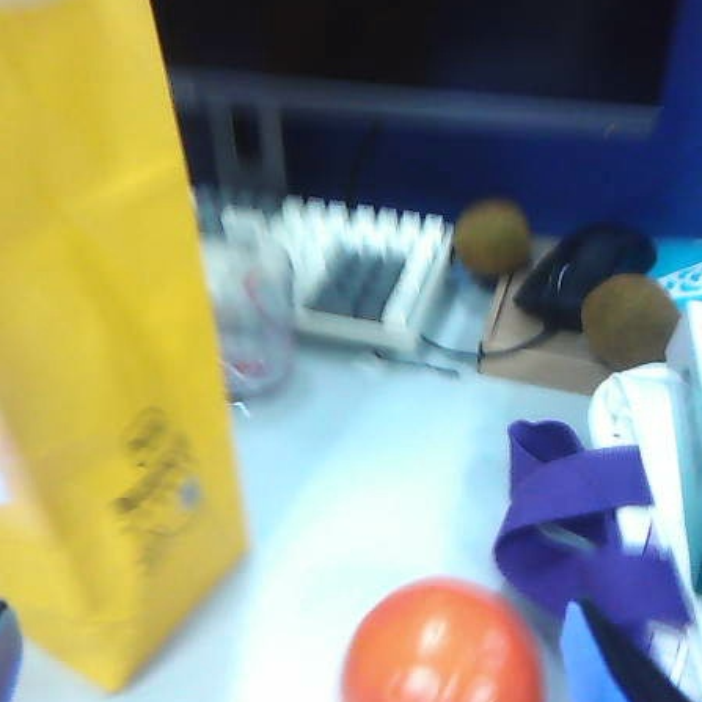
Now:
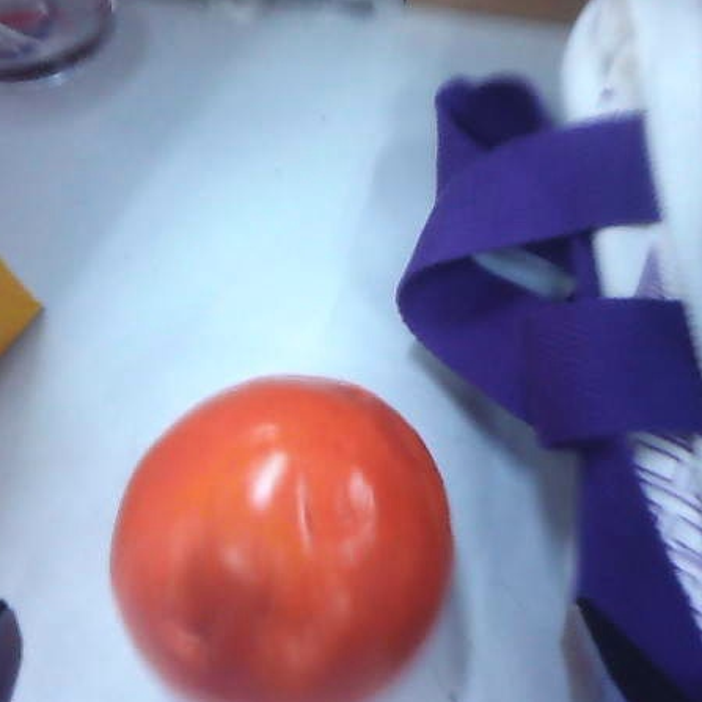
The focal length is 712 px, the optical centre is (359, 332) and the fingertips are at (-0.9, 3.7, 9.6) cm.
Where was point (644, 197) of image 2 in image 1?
[644, 492]
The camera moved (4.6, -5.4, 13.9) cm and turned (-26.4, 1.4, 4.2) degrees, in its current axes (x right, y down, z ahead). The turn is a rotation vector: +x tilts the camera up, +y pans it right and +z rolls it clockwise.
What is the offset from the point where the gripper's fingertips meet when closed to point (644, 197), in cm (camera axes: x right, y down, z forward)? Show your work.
Same point in image 1: (644, 492)
Lens distortion: small
Without the rotation = (644, 492) rotated by (26.4, -1.4, -4.2) degrees = (625, 137)
Shift in y = 137 - 197 = -60 px
Pixels from centre = 137 - 332 = -195 px
Depth = (focal length · move down - pixels from centre · move ahead) / shift = (712 · (-5.4) - (-195) · 13.9) / (-60) = (-3844.8 - (-2710.5)) / (-60) = -1134.3 / (-60) = 18.9 cm
Right of the camera = (x - centre x) · depth / focal length = (644 - 359) · 18.9 / 712 = 7.6 cm
Down from the camera = (y - centre y) · depth / focal length = (197 - 332) · 18.9 / 712 = -3.6 cm
Offset = (right, down, depth) - fingertips = (7.6, -3.6, 18.9) - (-0.9, 3.7, 9.6) = (8.5, -7.3, 9.3) cm
Would the fingertips close on that exact spot? no
